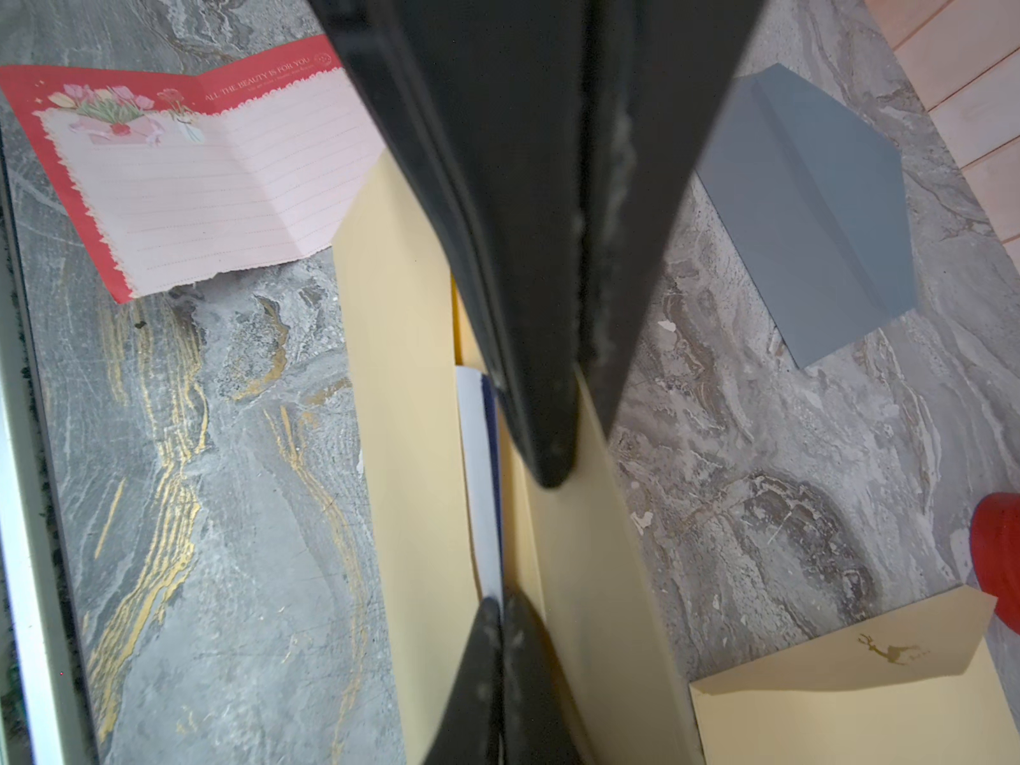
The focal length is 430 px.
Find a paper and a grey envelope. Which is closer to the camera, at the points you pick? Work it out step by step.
Paper: at (208, 173), depth ~ 23.4 cm
Grey envelope: at (799, 171), depth ~ 35.8 cm
Compare the depths: 23.4 < 35.8
Closer to the camera: paper
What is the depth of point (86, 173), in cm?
20.0
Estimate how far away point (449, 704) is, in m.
0.066
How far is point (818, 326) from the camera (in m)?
0.320
